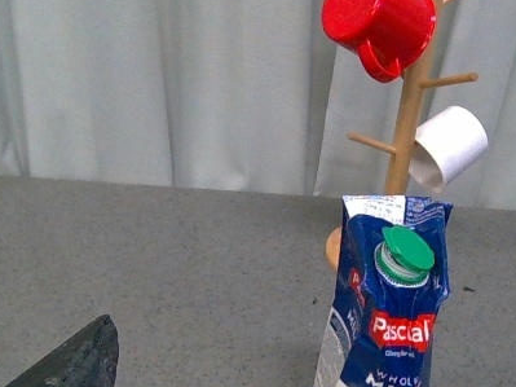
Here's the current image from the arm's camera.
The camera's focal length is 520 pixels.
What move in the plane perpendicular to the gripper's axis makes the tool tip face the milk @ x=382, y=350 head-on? For a straight-on approach to the milk @ x=382, y=350, shift the end effector 4.4 centimeters to the right and 12.2 centimeters down.
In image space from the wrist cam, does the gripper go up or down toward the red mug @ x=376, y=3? In my own camera frame, to point at the red mug @ x=376, y=3 I have to go up.
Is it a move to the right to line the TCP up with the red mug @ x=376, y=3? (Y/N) Y
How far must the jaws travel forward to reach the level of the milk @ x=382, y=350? Counting only the direction the gripper points, the milk @ x=382, y=350 is ahead of the jaw tips by 13.2 centimeters.
